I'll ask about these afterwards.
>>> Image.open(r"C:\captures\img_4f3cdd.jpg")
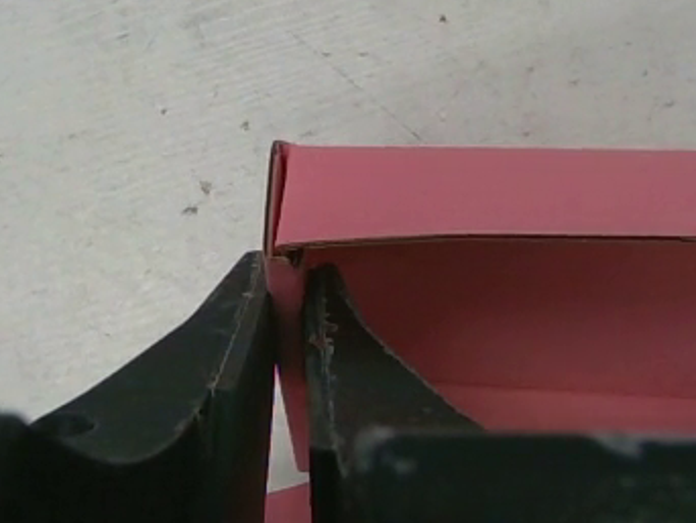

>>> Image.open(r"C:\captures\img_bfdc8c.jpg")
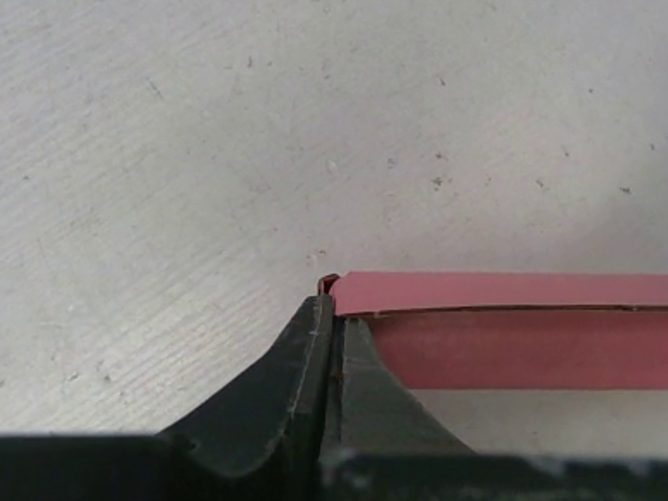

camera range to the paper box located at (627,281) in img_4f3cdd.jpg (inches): 5.2
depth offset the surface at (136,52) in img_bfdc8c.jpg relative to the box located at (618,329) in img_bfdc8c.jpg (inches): 3.7
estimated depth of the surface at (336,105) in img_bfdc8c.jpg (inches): 9.7
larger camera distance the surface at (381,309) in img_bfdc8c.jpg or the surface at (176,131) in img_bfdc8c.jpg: surface at (176,131) in img_bfdc8c.jpg
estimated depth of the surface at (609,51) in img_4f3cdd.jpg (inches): 7.9
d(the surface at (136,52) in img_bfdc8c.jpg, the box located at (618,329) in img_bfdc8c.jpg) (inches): 7.5
